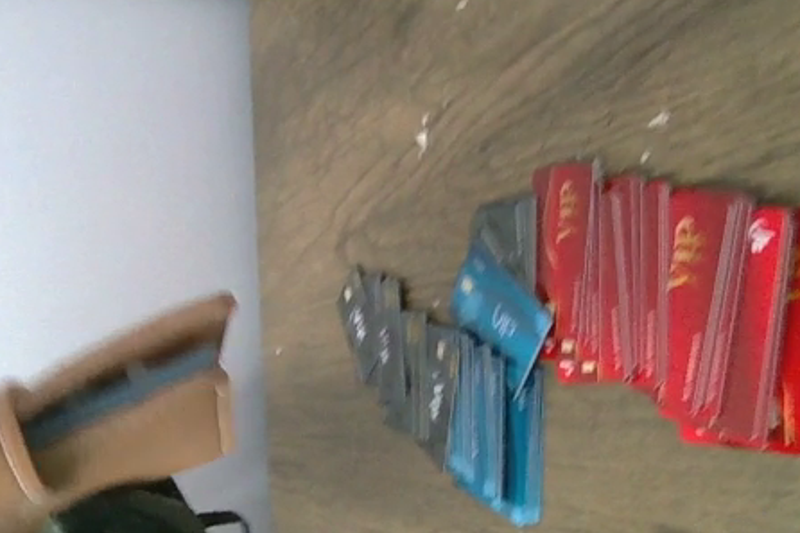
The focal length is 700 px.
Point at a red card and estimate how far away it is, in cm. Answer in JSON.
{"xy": [752, 366], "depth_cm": 25.9}
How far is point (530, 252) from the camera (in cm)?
37.5
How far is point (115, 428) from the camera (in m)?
0.20
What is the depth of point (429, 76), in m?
0.47
